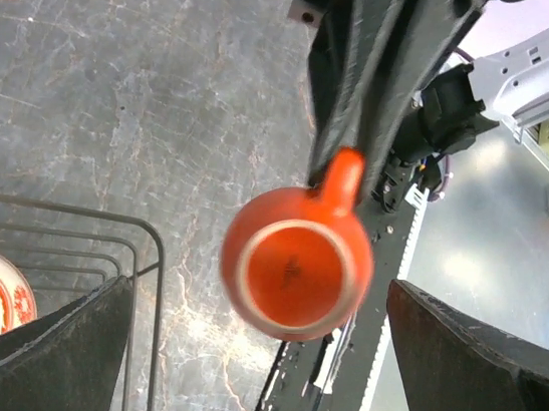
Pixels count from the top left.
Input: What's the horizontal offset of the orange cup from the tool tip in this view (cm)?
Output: Right 1.3 centimetres.
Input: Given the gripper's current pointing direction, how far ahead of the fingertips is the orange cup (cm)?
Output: 1.2 centimetres.
